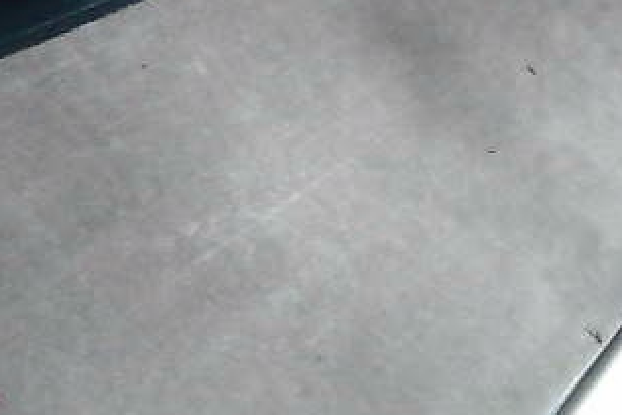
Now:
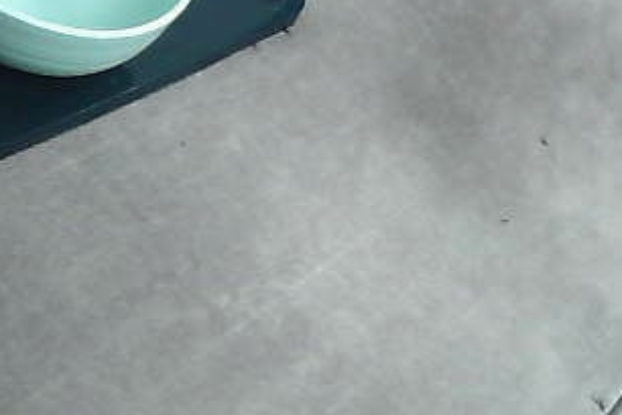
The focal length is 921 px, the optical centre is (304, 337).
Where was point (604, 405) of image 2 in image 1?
[602, 339]
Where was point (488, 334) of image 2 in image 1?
[477, 265]
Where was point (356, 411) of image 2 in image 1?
[337, 344]
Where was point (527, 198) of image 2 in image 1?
[514, 127]
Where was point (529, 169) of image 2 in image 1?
[516, 99]
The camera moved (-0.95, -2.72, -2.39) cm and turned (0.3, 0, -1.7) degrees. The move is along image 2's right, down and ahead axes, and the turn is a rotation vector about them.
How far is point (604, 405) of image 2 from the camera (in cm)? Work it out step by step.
Match in image 1: (602, 339)
Lens distortion: small
Without the rotation = (602, 339) rotated by (-0.3, 0, 1.7) degrees = (602, 353)
Disparity in y = 353 − 405 = -52 px
Pixels from centre = 353 − 337 = 16 px
Depth = (focal length × move down − pixels from centre × move ahead) ÷ disparity = (921 × (-2.72) − 16 × (-2.39)) ÷ (-52) = (-2505.12 − (-38.24)) ÷ (-52) = -2466.88 ÷ (-52) = 47.4 cm
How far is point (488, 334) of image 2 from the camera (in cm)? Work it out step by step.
Match in image 1: (477, 265)
Lens distortion: small
Without the rotation = (477, 265) rotated by (-0.3, 0, 1.7) degrees = (479, 275)
Disparity in y = 275 − 334 = -59 px
Pixels from centre = 275 − 337 = -62 px
Depth = (focal length × move down − pixels from centre × move ahead) ÷ disparity = (921 × (-2.72) − (-62) × (-2.39)) ÷ (-59) = (-2505.12 − 148.18) ÷ (-59) = -2653.3 ÷ (-59) = 45.0 cm
